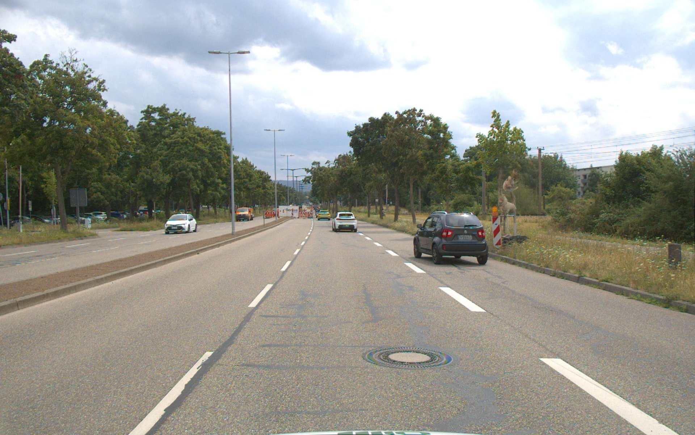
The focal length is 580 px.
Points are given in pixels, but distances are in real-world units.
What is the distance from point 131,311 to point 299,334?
125 inches

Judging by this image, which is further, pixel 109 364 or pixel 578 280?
pixel 578 280

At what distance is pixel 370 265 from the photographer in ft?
56.3

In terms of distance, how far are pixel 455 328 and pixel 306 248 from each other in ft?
55.4

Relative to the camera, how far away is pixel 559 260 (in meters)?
16.1

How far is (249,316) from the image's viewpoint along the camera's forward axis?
8.84 metres

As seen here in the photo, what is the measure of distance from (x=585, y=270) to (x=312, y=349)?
9646 millimetres

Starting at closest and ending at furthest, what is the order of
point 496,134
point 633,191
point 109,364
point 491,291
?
1. point 109,364
2. point 491,291
3. point 496,134
4. point 633,191

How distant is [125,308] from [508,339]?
6063 millimetres

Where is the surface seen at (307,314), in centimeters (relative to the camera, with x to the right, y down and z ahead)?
(-71, 148, 902)

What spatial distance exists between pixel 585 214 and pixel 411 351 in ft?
134

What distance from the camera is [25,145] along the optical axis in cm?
4241

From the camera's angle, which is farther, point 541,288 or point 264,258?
point 264,258

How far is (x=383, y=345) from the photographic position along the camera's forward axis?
23.0ft

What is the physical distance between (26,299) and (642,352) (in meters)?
9.00

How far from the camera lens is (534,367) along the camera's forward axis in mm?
6075

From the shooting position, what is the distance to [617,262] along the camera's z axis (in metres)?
13.9

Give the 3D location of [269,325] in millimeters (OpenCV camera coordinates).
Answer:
(-1162, 1481, 8131)

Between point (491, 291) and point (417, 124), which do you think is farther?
point (417, 124)

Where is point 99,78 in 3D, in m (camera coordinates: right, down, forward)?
(-17.40, -8.82, 39.99)

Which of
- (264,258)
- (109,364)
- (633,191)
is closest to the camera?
(109,364)

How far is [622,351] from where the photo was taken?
22.7 feet

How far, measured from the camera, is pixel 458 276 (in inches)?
579
